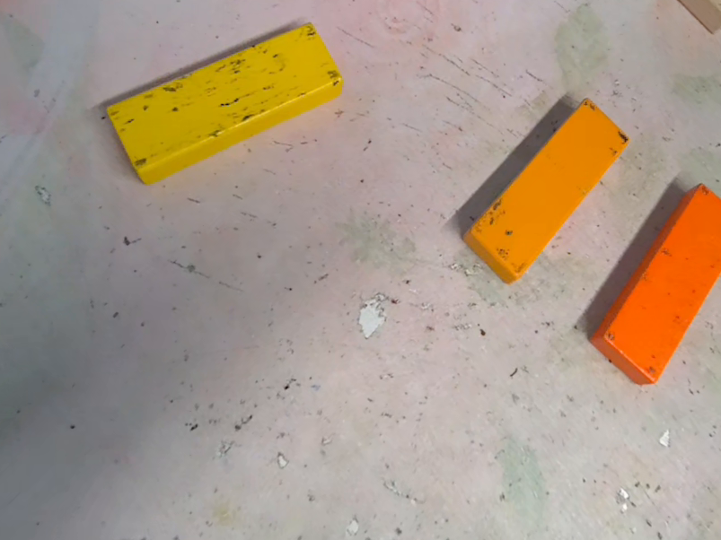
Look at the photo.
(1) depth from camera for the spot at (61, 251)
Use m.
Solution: 0.247 m
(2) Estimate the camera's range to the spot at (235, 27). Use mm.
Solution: 266 mm
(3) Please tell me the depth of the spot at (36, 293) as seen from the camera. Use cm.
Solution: 24.4 cm
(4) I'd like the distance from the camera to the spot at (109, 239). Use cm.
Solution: 24.9 cm
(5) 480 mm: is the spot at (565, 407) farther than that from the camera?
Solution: no
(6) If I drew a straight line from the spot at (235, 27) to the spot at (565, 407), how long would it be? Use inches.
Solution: 8.2 in
